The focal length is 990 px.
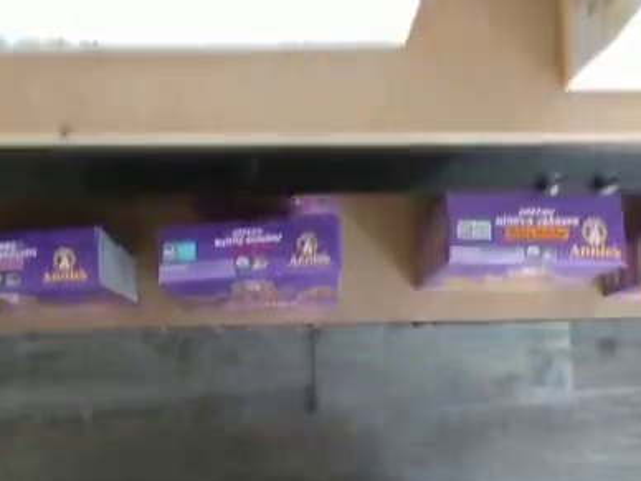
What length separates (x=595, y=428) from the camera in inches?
39.84

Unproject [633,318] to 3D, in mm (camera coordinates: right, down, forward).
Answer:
(323, 80, 1027)

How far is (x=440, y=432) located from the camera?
39.77 inches

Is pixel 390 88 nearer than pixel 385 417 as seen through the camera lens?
Yes

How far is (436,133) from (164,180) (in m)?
0.101

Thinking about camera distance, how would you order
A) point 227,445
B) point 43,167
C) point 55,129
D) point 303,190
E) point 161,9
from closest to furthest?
point 161,9 → point 55,129 → point 43,167 → point 303,190 → point 227,445

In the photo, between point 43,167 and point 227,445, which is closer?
point 43,167

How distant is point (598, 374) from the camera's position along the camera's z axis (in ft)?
3.350

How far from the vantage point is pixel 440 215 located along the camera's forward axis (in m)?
0.813

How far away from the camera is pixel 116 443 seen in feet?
3.302

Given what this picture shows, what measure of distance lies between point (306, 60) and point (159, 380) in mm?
750

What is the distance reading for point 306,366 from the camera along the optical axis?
1.020 m

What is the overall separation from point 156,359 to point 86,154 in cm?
72.0

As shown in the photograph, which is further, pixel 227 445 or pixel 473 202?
pixel 227 445

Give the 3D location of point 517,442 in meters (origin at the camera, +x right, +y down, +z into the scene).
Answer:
(0.199, 0.203, 1.009)

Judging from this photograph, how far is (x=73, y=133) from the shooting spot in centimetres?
30.7

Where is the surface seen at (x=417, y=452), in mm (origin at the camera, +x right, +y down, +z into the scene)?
(97, 212, 1007)

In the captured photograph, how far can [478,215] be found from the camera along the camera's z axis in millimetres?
766

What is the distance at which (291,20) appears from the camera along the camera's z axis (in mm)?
285

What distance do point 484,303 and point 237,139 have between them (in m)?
0.688

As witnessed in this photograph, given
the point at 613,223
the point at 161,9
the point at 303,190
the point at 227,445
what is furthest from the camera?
the point at 227,445

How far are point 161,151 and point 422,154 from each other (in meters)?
0.085

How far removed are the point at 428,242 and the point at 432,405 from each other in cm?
21.2
